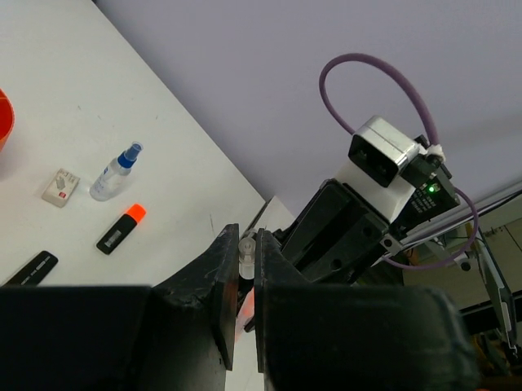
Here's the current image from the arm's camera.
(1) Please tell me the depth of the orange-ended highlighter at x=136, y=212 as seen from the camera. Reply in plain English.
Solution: From the lens, the orange-ended highlighter at x=136, y=212 is about 53.7 centimetres away.
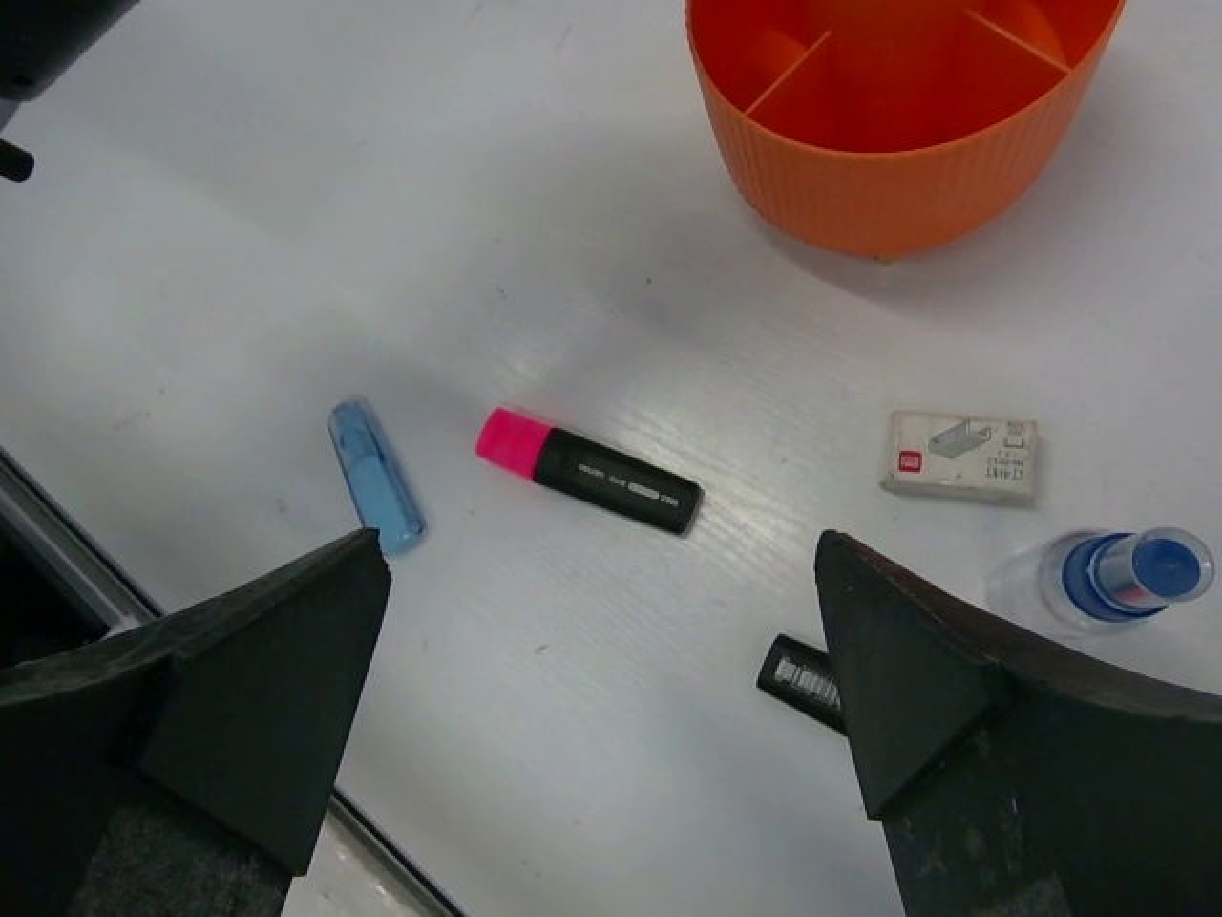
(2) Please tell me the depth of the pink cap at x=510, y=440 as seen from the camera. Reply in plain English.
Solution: From the lens, the pink cap at x=510, y=440 is about 34.5 centimetres away.
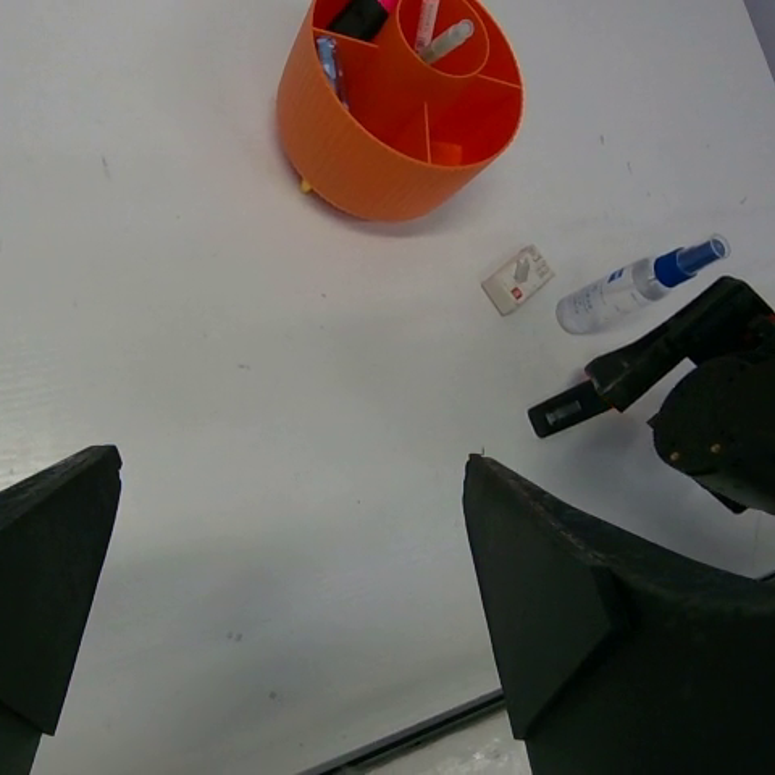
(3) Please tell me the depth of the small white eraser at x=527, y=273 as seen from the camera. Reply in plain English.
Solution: From the lens, the small white eraser at x=527, y=273 is about 47.8 centimetres away.
